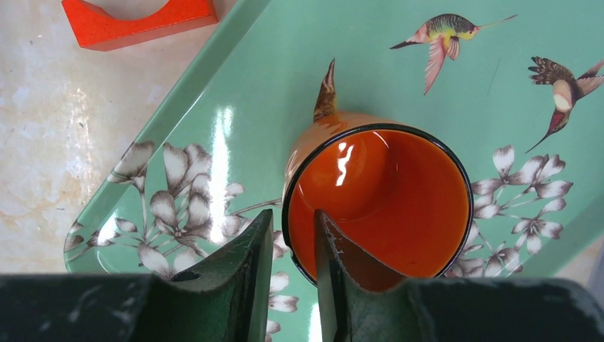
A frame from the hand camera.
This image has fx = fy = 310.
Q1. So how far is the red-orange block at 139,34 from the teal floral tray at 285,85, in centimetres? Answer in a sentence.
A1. The real-world distance between the red-orange block at 139,34 and the teal floral tray at 285,85 is approximately 8.9 centimetres.

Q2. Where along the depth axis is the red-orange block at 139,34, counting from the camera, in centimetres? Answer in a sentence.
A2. From the viewpoint of this photo, the red-orange block at 139,34 is 17.5 centimetres away.

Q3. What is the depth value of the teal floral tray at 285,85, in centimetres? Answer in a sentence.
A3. The range from the camera to the teal floral tray at 285,85 is 20.3 centimetres.

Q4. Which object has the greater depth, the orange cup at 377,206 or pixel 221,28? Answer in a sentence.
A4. Between the orange cup at 377,206 and pixel 221,28, the more distant from the lens is the orange cup at 377,206.

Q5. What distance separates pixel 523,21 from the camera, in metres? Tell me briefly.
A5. Pixel 523,21 sits 0.202 metres from the camera.

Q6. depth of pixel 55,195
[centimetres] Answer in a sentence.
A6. From the viewpoint of this photo, pixel 55,195 is 21.7 centimetres away.

